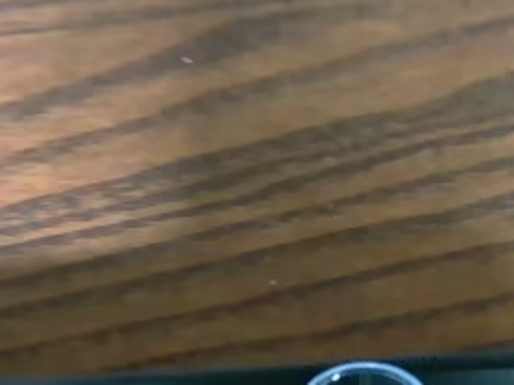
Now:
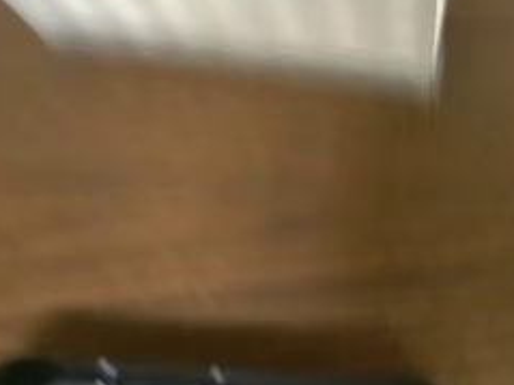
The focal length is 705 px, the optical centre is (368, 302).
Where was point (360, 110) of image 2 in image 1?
out of view
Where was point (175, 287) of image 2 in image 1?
[29, 178]
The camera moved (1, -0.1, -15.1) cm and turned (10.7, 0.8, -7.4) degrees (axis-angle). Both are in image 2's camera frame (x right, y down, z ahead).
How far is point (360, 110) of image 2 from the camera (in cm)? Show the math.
In image 1: out of view, so can't triangulate
Depth ≈ 31.5 cm
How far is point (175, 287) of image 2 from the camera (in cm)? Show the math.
In image 1: (29, 178)
Lens distortion: small
Corrected for the turn = (29, 178) rotated by (-10.7, -0.8, 7.4) degrees = (34, 268)
Disparity in x = 34 - 175 = -141 px
Pixels from centre = 34 - 368 = -334 px
Depth = (focal length × move right - pixels from centre × move ahead) / disparity = (705 × 1 - (-334) × (-15.1)) / (-141) = (705 - 5043.4) / (-141) = -4338.4 / (-141) = 30.8 cm
